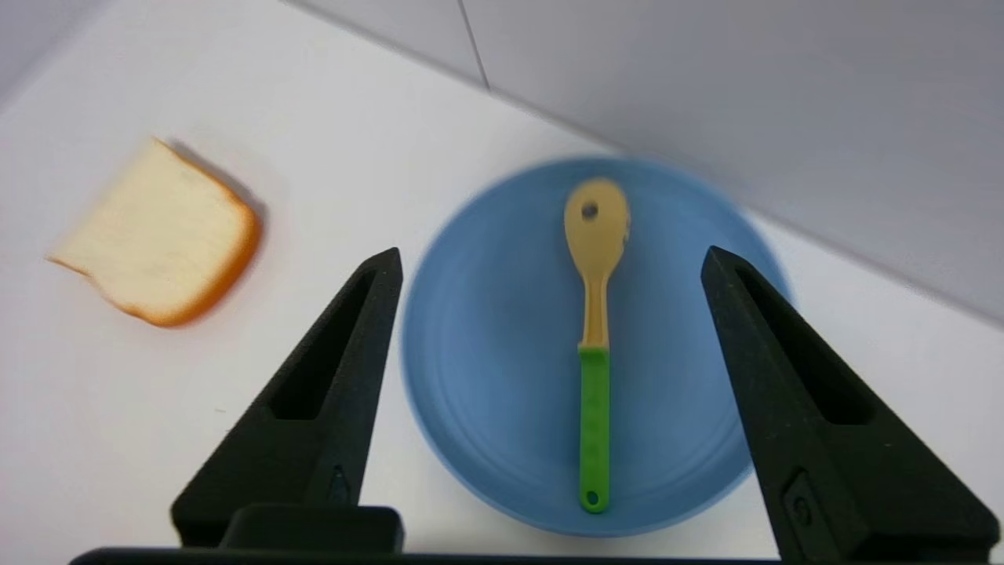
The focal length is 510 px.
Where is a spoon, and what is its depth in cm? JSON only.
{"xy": [598, 216], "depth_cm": 30.4}
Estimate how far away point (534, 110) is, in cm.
35.8
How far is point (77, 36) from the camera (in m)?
0.48
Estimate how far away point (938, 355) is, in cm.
26.2
